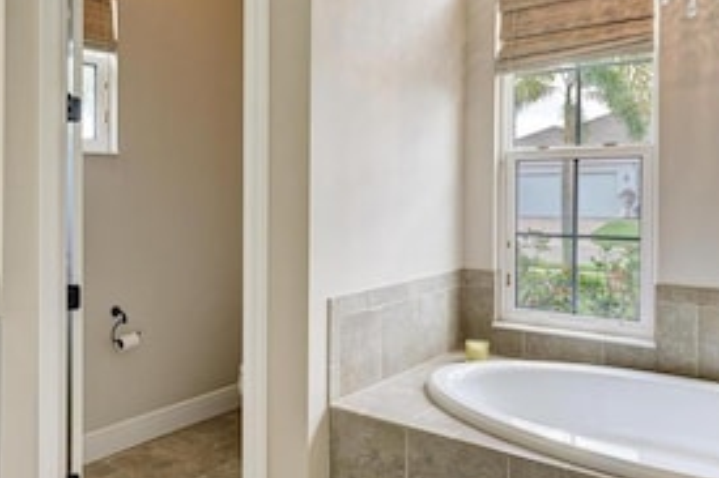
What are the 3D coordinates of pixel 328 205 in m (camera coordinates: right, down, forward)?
(-0.13, -0.12, 2.24)

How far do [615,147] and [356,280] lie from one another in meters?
1.31

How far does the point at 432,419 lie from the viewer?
2.26 metres

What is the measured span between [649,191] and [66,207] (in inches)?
89.6

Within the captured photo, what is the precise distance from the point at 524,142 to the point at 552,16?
21.7 inches

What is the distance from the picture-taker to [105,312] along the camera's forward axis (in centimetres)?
293

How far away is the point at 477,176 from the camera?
329 cm

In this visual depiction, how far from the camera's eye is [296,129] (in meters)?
2.09

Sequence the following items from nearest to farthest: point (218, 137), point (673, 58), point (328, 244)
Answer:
1. point (328, 244)
2. point (673, 58)
3. point (218, 137)

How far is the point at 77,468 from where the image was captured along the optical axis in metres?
2.11

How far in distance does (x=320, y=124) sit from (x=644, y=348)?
167 cm

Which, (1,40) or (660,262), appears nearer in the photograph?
(1,40)

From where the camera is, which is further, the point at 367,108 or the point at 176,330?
the point at 176,330

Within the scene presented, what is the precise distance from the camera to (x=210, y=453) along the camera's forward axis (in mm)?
3118

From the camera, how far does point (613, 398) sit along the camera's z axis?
113 inches

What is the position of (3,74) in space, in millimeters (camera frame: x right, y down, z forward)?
(-1077, -499, 1810)

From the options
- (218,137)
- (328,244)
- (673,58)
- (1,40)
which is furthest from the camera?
(218,137)

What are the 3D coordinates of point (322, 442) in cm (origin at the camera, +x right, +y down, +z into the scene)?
(-15, 67, 227)

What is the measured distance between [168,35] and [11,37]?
1.42 metres

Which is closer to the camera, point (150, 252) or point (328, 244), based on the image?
point (328, 244)

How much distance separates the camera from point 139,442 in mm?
3139

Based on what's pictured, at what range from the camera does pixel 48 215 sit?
1888 millimetres

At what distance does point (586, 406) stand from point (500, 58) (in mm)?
1509
